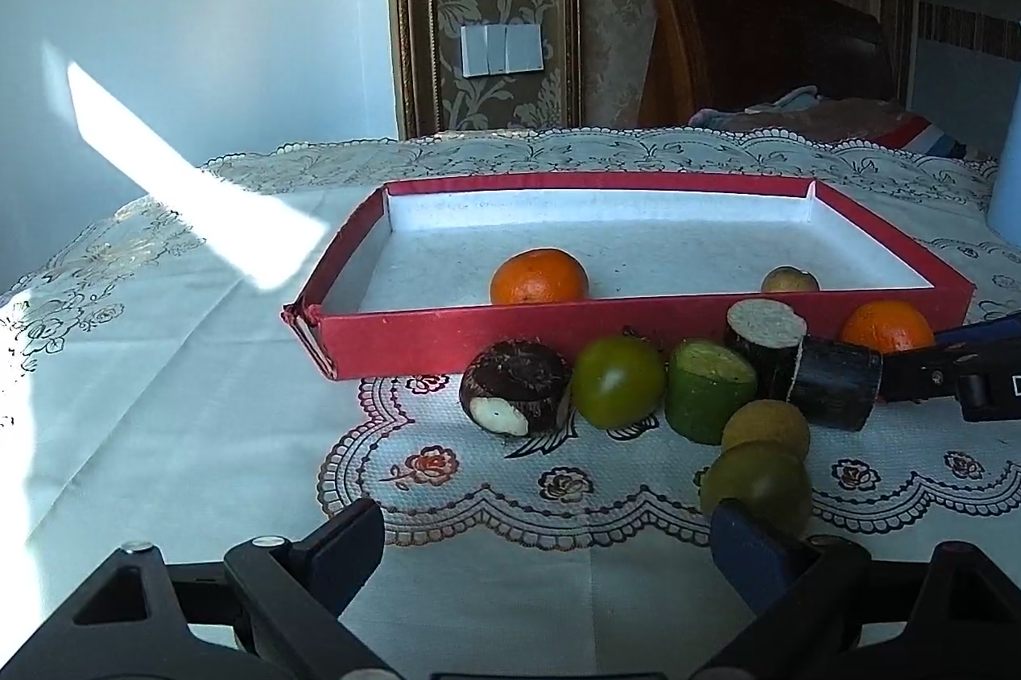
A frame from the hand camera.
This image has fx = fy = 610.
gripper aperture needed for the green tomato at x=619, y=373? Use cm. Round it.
About 3 cm.

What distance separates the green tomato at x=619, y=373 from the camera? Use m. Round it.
0.21 m from the camera.

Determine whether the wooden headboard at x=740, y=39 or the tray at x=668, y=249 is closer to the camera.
The tray sits closer.

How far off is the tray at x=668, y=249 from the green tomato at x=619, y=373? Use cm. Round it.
Estimated: 18 cm.

